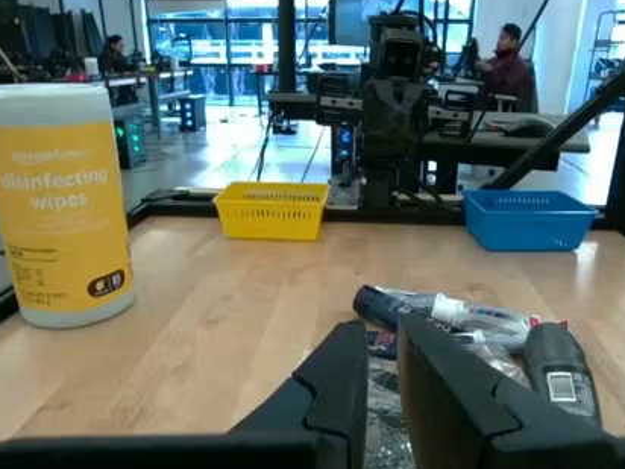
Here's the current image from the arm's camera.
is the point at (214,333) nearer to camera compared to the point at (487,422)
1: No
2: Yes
1

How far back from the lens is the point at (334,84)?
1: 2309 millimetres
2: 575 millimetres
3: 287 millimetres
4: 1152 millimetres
2

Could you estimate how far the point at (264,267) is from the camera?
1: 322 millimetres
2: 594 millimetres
2

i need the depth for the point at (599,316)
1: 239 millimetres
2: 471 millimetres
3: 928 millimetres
2

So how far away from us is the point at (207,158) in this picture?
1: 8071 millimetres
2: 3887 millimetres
2

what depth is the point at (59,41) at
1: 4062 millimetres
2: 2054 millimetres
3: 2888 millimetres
1

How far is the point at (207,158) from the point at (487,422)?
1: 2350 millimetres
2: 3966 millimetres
2

